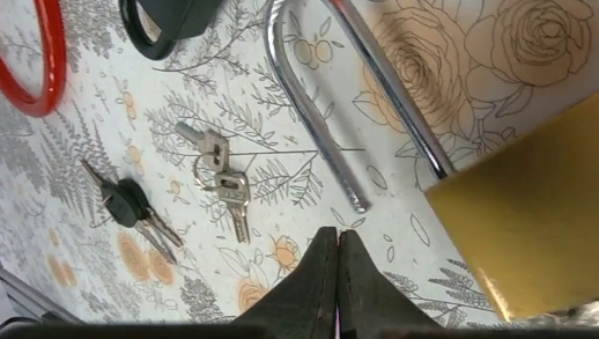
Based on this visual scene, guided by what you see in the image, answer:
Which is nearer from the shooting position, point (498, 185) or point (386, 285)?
point (386, 285)

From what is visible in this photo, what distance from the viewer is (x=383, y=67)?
154 mm

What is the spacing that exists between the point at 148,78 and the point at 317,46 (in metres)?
0.127

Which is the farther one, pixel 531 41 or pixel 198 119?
pixel 198 119

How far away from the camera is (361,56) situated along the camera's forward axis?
0.158 meters

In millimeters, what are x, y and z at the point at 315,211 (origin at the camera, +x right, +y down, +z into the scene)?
(7, 18, 215)

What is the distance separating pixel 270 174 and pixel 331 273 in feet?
0.417

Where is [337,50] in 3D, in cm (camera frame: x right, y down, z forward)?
(1.4, -4.2, 17.7)

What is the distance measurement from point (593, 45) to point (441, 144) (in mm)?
54

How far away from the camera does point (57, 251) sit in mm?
515

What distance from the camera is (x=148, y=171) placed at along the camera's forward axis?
0.313 meters

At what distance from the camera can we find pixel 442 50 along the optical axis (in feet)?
0.485

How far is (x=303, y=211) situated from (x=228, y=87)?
6.5cm

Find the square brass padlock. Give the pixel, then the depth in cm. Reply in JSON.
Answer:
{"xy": [564, 205], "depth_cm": 12.4}

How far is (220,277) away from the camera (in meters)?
0.295

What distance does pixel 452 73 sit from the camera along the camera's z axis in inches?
5.84

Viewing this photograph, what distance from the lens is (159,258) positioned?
0.347 m
